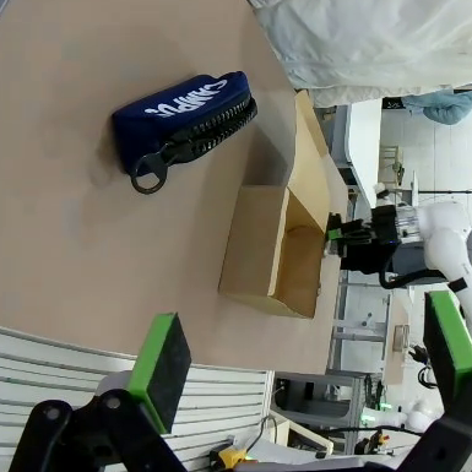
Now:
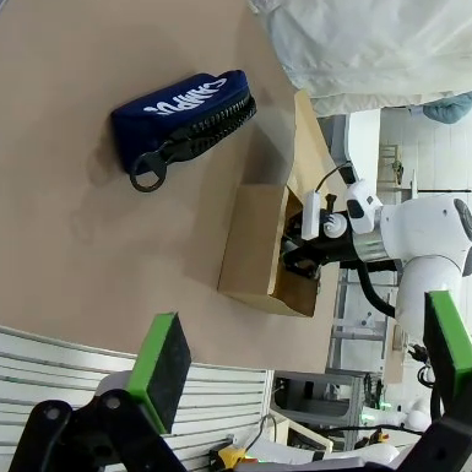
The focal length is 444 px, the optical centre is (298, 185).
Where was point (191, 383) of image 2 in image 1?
[192, 384]
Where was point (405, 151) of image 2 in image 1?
[405, 152]
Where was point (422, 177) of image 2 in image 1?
[422, 178]
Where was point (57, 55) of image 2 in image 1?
[58, 57]
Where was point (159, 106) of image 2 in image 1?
[160, 107]
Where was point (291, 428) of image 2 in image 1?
[291, 429]
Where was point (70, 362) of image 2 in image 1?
[71, 363]
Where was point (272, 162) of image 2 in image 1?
[273, 164]
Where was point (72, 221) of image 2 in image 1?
[73, 222]
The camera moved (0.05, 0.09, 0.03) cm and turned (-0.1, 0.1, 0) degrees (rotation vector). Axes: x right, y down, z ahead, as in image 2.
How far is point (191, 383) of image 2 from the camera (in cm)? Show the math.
Match in image 1: (192, 384)
Lens distortion: too large to triangulate
Depth by eye ~ 82.5 cm
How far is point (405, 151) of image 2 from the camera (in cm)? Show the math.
Match in image 1: (405, 152)
Lens distortion: small
With the camera's turn undone = (405, 152) rotated by (0.1, -0.1, 0) degrees = (404, 151)
Disparity in x = 404 - 405 = -1 px, too small to triangulate
Depth by eye ~ 493.1 cm
